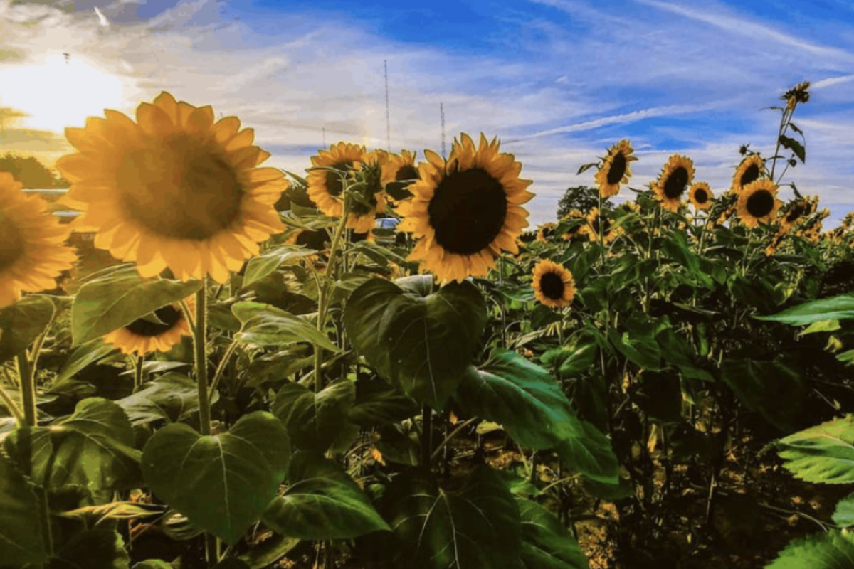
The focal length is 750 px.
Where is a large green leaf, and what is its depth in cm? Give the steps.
Pixel: (536, 413)
Endpoints: (470, 367), (618, 471)
Size in pixels = sqrt((618 - 470)**2 + (471 - 367)**2) = 181 px
Real size ~ 19.4 cm
Distance = focal length * real size / size in pixels = 750 * 19.4 / 181 = 80.4 cm
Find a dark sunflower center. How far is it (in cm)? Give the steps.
Pixel: (179, 188)
Endpoints: (116, 172), (240, 205)
Size in pixels = sqrt((240 - 116)**2 + (205 - 172)**2) = 128 px
Real size ~ 11.8 cm
Distance = focal length * real size / size in pixels = 750 * 11.8 / 128 = 69.1 cm
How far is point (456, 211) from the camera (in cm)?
94.1
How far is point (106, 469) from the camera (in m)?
0.682
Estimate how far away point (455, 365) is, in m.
0.718
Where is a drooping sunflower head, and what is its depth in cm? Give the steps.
Pixel: (172, 189)
Endpoints: (60, 158), (283, 225)
Size in pixels = sqrt((283 - 60)**2 + (225 - 158)**2) = 233 px
Real size ~ 21.2 cm
Distance = focal length * real size / size in pixels = 750 * 21.2 / 233 = 68.2 cm
